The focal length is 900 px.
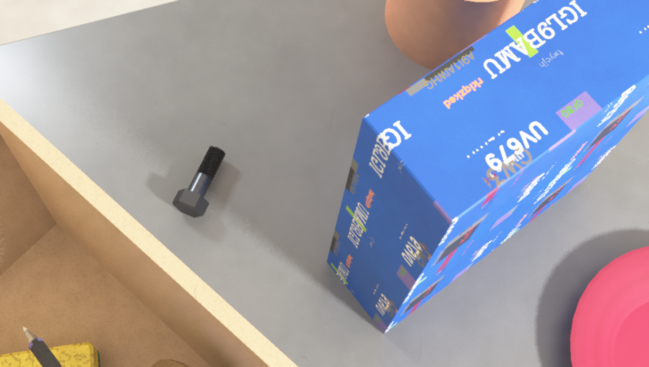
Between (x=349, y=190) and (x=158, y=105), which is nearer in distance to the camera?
(x=349, y=190)

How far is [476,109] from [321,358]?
22.7 cm

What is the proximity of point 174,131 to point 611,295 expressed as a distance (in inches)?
11.82

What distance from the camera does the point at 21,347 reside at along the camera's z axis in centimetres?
53.3

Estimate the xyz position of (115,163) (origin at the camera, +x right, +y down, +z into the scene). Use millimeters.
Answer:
(-136, -13, 584)

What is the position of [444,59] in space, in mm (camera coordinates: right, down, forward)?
(82, -85, 610)

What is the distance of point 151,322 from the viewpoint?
544mm

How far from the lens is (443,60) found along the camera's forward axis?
612 millimetres

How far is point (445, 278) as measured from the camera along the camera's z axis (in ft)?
1.727

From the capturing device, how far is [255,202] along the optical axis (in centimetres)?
58.1

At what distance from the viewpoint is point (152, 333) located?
0.541 metres

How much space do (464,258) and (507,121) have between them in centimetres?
14.3

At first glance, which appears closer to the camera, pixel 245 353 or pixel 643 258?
pixel 245 353

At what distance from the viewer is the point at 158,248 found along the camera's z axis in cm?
38.9

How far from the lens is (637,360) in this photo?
55.5 centimetres

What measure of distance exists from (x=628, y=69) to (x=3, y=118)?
279 millimetres

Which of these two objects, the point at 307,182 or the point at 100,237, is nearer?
the point at 100,237
